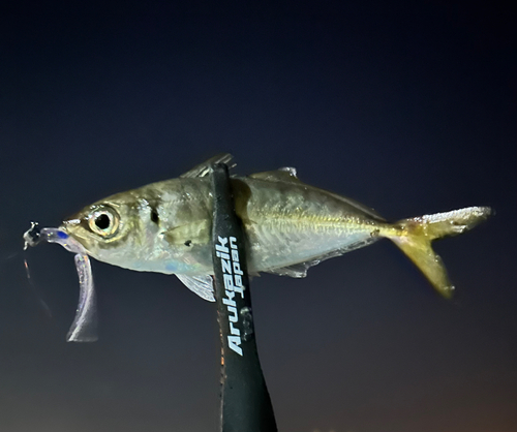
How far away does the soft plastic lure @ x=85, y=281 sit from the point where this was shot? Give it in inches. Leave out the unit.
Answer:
9
